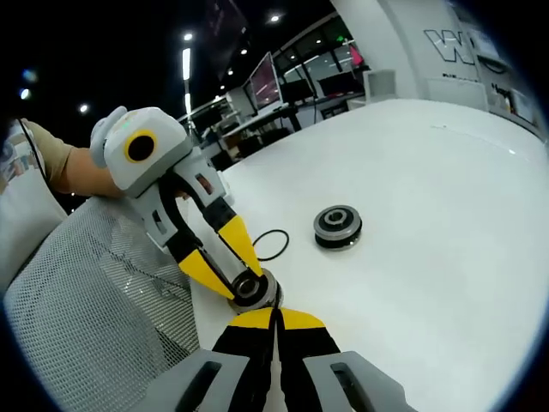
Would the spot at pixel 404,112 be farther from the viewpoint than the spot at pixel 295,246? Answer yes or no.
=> yes
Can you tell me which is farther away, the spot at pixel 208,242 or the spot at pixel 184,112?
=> spot at pixel 184,112
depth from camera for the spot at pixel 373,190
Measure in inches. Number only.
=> 7.4
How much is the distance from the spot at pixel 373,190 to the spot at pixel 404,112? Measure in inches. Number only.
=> 20.3
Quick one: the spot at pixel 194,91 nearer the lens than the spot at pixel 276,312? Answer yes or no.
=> no
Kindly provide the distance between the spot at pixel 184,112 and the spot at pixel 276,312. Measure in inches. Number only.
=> 202.5
